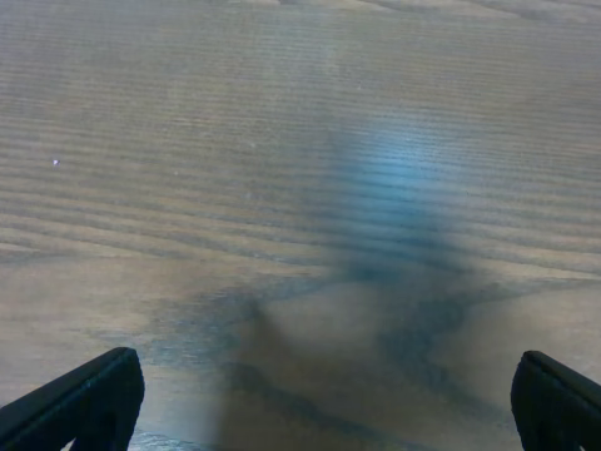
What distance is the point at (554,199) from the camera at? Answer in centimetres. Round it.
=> 20 centimetres
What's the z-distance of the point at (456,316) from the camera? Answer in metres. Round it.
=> 0.18 metres
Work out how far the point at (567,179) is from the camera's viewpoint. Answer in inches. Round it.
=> 8 inches
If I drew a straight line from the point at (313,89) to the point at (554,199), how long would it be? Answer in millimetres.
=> 142 millimetres
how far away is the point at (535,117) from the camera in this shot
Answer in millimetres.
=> 223 millimetres
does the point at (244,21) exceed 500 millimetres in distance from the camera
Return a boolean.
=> false
